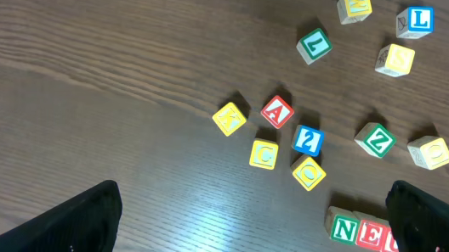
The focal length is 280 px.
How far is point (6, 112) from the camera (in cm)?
36.4
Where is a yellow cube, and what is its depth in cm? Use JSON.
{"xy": [229, 119], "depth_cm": 32.7}
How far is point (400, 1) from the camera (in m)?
0.36
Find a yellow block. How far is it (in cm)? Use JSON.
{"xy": [309, 174], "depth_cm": 32.2}
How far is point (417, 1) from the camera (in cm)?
36.0
